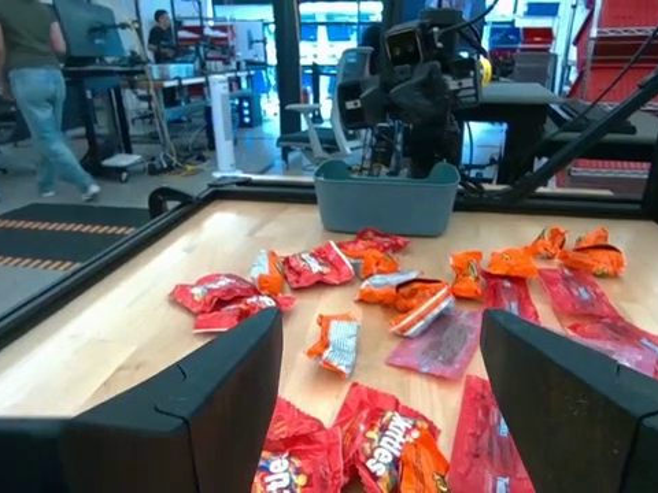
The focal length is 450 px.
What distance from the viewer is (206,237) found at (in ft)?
2.05

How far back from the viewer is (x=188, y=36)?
3656mm

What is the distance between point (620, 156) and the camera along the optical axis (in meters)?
1.01

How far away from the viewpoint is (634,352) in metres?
0.36

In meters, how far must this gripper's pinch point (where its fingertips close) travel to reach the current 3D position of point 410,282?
0.34

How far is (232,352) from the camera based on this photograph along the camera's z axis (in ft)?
0.26

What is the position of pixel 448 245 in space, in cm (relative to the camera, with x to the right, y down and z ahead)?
(16.1, -0.1, 58.6)

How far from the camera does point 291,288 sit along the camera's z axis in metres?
0.49

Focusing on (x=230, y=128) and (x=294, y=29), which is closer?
(x=294, y=29)

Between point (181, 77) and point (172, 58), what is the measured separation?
174mm

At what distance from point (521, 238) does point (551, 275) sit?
0.12m

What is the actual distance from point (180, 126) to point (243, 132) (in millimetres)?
727

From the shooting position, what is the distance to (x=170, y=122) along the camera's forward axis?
12.865ft

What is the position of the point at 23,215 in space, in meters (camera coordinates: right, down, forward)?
(-1.973, -0.198, 2.950)

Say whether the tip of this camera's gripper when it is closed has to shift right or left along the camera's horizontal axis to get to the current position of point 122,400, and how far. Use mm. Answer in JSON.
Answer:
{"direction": "left", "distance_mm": 44}

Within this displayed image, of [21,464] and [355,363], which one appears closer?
[21,464]

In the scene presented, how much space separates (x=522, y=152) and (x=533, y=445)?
1116mm

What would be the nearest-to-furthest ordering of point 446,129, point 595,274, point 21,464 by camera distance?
point 21,464 < point 595,274 < point 446,129

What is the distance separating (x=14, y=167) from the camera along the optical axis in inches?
152.47

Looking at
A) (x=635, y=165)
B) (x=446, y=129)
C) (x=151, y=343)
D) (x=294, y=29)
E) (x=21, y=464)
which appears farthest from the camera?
(x=294, y=29)

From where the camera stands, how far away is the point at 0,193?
3.36 m

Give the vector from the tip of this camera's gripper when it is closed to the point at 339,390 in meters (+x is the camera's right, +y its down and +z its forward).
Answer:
(-0.007, 0.090, 0.228)

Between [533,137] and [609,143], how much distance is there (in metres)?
0.16

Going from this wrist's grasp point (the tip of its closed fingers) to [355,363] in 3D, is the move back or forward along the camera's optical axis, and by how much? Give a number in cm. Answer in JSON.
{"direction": "forward", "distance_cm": 25.5}

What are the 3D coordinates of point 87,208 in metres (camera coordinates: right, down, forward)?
(-1.610, -0.250, 3.027)

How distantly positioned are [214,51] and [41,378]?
12.802 feet
